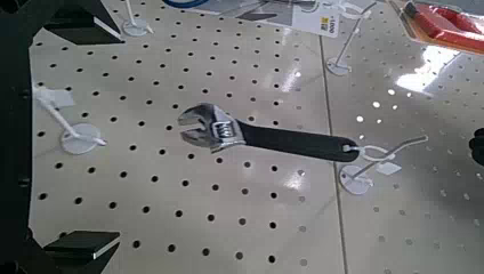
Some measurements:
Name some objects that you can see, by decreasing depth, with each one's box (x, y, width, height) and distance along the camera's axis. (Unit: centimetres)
white pegboard hook: [326, 1, 51, 75], 35.2 cm
white pegboard hook: [122, 0, 32, 37], 32.6 cm
red tool: [404, 2, 80, 48], 28.6 cm
packaged tool: [389, 0, 95, 54], 27.8 cm
white pegboard hook: [339, 136, 89, 58], 26.6 cm
white pegboard hook: [32, 86, 75, 68], 23.7 cm
black object: [237, 121, 123, 41], 19.6 cm
black handled adjustable wrench: [178, 103, 180, 59], 19.1 cm

